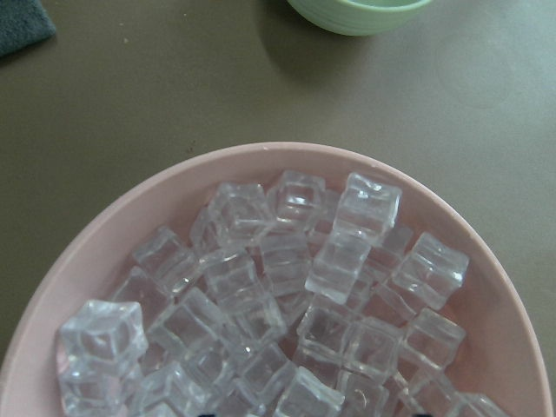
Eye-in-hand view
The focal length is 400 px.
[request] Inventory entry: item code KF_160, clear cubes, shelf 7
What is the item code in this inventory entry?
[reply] KF_160
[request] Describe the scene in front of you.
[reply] A round pink bowl filled with clear, ice-like cubes sits on a plain greyish-brown surface. Part of a pale green container shows at the top edge, and the corner of a dark grey-green item is in the top left.
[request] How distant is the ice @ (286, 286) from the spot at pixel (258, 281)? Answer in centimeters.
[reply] Looks like 1.3 cm.
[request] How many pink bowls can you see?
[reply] One
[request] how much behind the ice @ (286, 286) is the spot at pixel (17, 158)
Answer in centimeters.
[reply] Roughly 5.1 cm.
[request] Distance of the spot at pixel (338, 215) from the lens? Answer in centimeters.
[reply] Roughly 17.9 cm from the viewpoint.
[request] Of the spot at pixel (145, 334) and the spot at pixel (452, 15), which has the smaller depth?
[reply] It's the spot at pixel (145, 334).
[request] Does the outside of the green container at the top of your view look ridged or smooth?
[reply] Finely ridged
